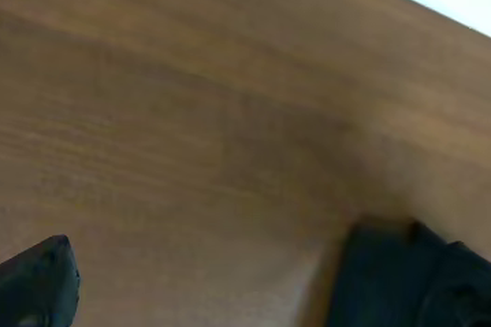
To center the dark garment at [420, 292] on the tool axis, the gripper moves 117 millimeters to the right and 271 millimeters down.
Ignoring sideways offset, the dark garment at [420, 292] is ahead of the fingertips along the approach axis by 223 millimeters.
